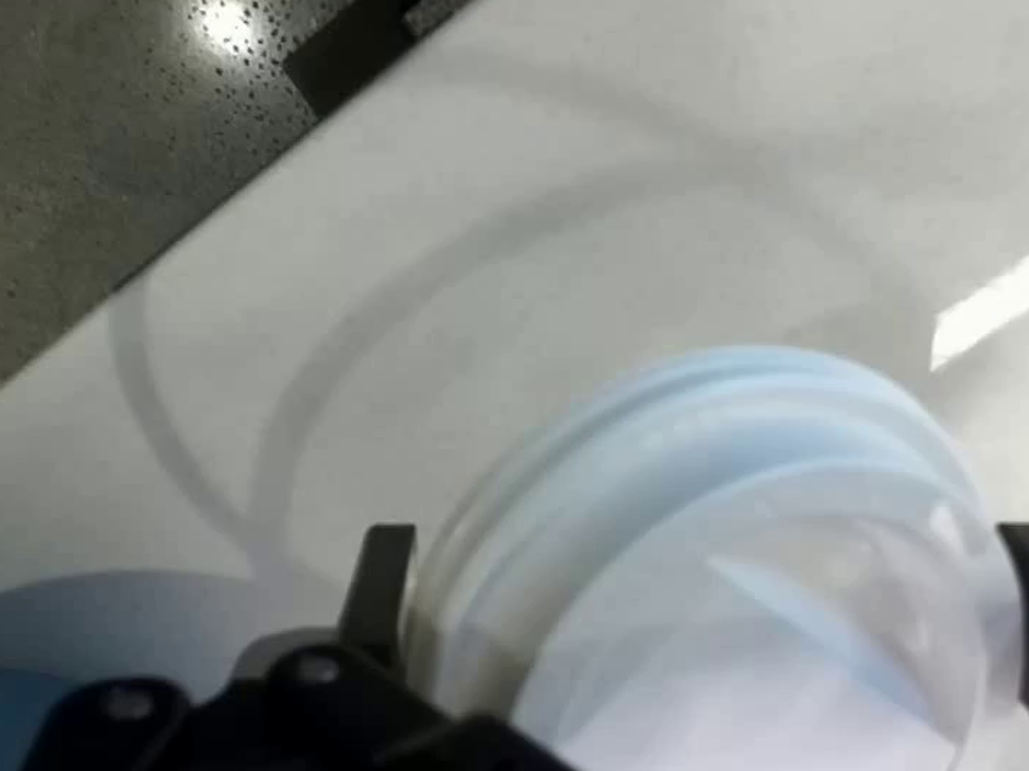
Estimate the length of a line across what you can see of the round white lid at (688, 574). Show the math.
Actual size: about 7.9 cm
Edge pixels: (417, 589), (1008, 558)
Size in pixels = sqrt((1008 - 417)^2 + (589 - 558)^2) = 592 px
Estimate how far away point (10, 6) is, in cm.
101.0
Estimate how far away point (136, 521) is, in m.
0.205
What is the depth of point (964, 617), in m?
0.145
